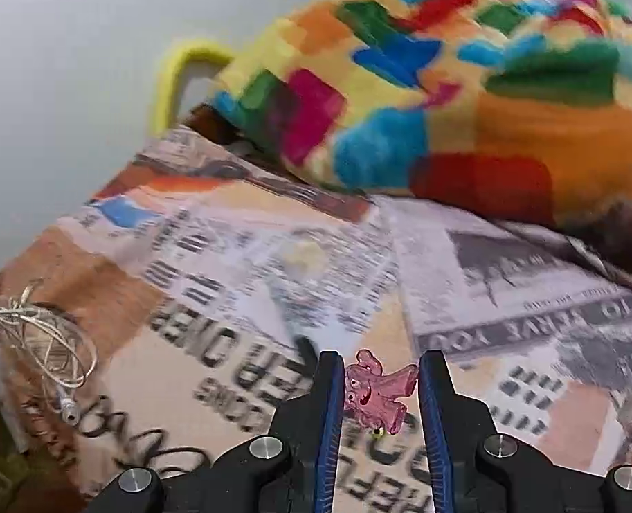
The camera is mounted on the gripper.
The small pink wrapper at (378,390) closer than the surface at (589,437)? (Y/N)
Y
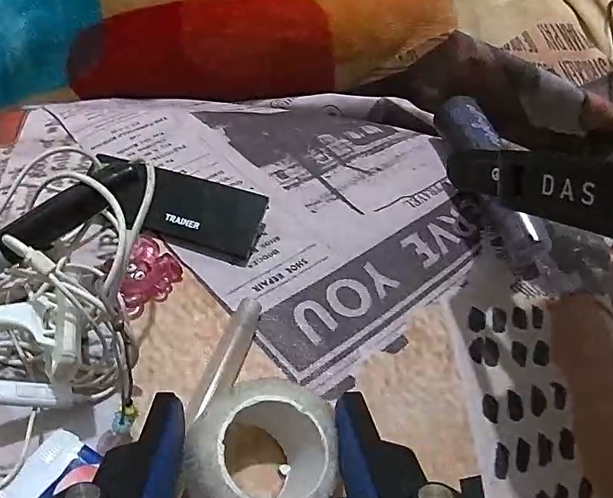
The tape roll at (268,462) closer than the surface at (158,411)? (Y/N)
N
